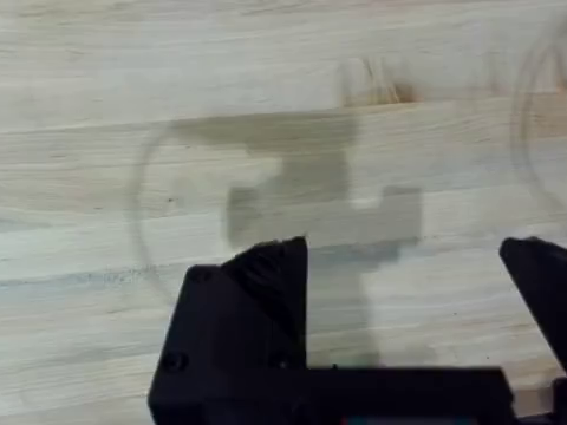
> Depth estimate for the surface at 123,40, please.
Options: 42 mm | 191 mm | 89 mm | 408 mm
408 mm
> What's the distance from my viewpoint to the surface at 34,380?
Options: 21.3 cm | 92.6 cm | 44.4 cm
44.4 cm
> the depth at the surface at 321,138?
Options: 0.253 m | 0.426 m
0.426 m
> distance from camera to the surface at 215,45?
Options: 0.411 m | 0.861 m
0.411 m
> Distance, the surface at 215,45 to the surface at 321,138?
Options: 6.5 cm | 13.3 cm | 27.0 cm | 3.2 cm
13.3 cm
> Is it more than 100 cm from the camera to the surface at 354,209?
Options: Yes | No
No
